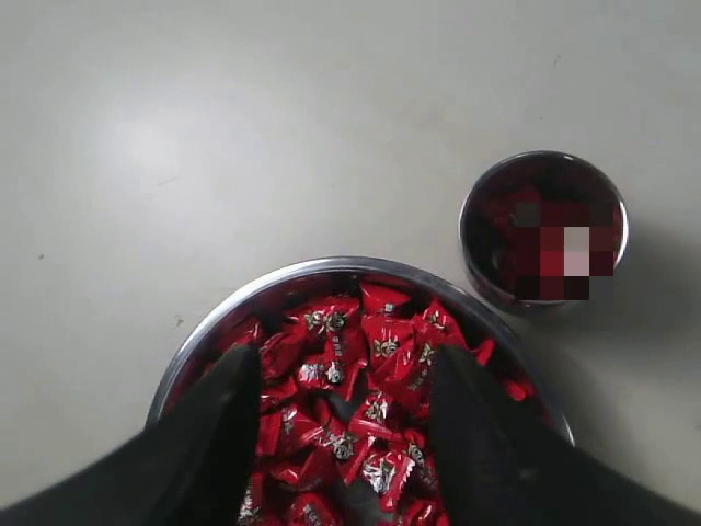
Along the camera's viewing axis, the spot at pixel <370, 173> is 336 millimetres out.
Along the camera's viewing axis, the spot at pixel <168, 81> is 395 millimetres out.
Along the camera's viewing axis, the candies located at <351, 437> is 292 millimetres out.
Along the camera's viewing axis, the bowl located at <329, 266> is 294 millimetres out.
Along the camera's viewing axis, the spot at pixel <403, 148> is 332 millimetres out.
